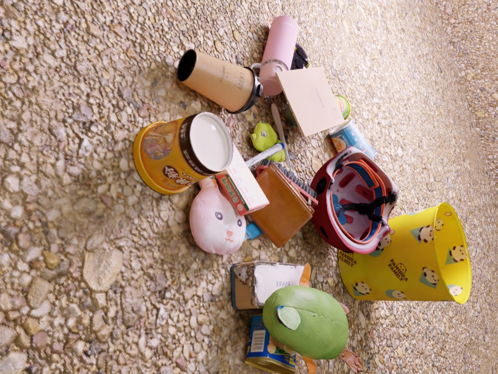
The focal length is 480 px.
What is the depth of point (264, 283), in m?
0.86
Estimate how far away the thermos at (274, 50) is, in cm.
105.9
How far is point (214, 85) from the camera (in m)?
0.82
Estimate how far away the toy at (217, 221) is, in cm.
81.6
